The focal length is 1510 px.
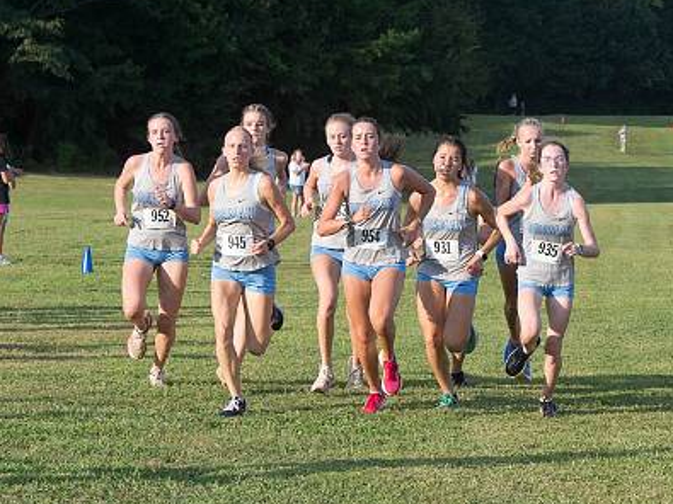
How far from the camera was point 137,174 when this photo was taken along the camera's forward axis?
1181 cm

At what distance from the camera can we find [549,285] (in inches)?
429

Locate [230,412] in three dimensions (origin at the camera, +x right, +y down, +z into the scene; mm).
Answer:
(-744, 1135, 10715)

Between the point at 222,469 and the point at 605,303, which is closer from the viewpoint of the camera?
the point at 222,469

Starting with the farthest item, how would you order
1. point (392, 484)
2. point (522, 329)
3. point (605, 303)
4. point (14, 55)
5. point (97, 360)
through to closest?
point (14, 55) > point (605, 303) > point (97, 360) > point (522, 329) > point (392, 484)

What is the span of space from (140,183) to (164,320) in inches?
43.8

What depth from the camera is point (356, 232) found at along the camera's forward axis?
11066mm

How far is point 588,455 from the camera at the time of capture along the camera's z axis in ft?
30.8

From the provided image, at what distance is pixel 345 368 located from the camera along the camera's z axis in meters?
13.4

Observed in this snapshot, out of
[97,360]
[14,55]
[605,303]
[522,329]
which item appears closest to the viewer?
[522,329]

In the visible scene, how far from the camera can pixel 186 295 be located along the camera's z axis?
19947mm

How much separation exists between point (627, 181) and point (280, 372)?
52.8 metres

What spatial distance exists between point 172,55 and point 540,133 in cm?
4648

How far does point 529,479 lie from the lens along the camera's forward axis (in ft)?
28.5

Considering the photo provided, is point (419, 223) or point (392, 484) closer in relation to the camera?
point (392, 484)

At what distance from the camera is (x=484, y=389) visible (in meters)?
12.2

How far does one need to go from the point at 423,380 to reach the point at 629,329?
187 inches

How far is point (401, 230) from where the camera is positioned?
1124cm

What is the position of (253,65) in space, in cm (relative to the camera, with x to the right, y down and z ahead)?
(-322, -719, 5800)

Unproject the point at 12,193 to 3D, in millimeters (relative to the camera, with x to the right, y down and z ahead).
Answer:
(-9296, -1696, 43620)

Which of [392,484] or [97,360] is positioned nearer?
[392,484]

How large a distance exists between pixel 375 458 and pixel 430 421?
1446 mm

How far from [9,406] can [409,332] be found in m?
6.03
